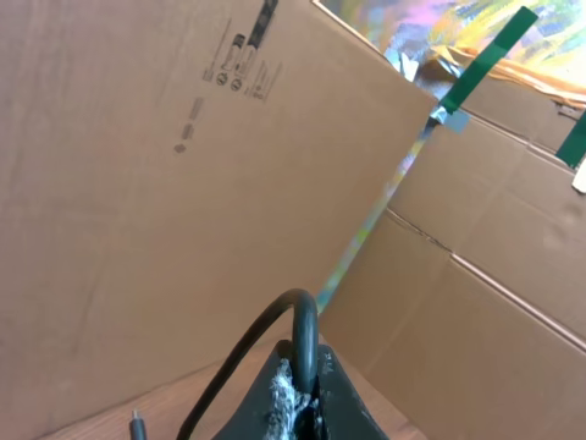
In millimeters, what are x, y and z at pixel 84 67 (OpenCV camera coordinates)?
(-195, -143, 379)

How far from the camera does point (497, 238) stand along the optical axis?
0.916 metres

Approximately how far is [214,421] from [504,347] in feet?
2.213

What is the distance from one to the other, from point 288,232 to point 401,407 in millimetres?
617

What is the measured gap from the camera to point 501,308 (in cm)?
91.4

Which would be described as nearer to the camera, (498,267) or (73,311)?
(73,311)

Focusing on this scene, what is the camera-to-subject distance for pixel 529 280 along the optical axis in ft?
2.882

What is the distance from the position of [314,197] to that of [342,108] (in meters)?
0.193

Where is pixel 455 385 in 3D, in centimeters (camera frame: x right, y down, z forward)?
(41.3, 41.8, 98.0)

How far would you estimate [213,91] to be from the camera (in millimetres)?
498

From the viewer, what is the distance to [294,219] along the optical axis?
32.10 inches

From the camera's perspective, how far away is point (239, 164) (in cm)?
60.9

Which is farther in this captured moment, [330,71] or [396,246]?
[396,246]

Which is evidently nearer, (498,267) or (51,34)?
(51,34)

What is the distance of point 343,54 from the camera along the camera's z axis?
63.1cm

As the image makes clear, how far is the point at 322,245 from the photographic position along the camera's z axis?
0.976 meters

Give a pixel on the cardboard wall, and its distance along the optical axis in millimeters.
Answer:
(100, 245), 515 millimeters

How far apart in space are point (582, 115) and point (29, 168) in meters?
0.975
